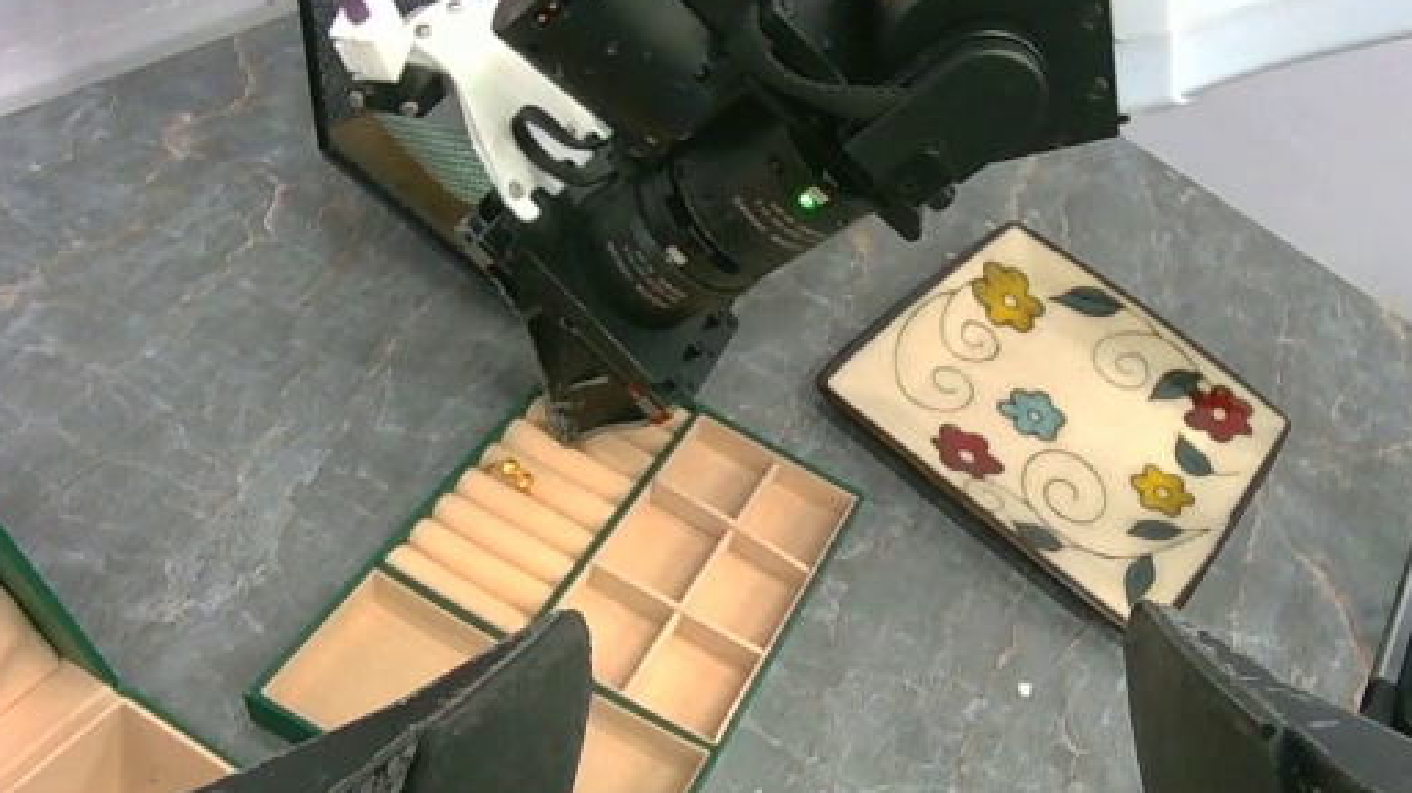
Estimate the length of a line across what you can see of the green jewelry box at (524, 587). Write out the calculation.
True size ~ 15.5 cm
Edges: (406, 520), (741, 711)
Size in pixels = sqrt((741 - 406)**2 + (711 - 520)**2) = 386 px
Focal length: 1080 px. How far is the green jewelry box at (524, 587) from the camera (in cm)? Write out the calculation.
Distance from the camera = focal length * true size / size in pixels = 1080 * 15.5 / 386 = 43.4 cm
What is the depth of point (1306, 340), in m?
0.721
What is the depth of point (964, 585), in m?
0.520
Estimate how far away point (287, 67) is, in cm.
58.7
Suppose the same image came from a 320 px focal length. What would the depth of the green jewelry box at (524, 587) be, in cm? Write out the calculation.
Distance from the camera = focal length * true size / size in pixels = 320 * 15.5 / 386 = 12.8 cm
